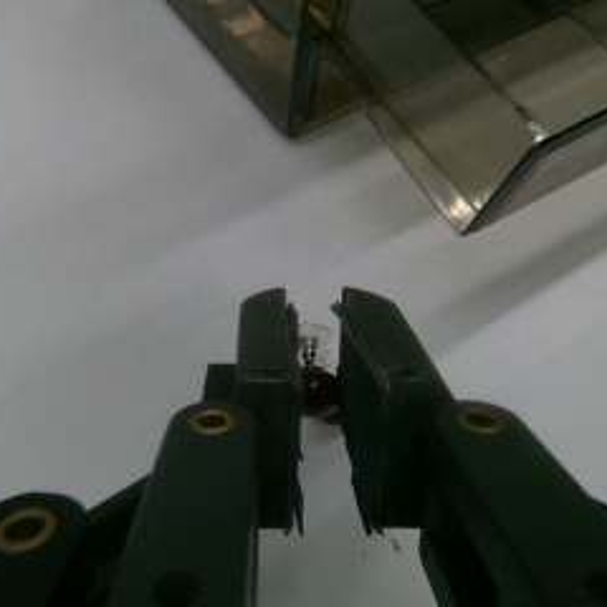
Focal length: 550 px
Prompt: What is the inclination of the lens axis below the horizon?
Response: 61 degrees

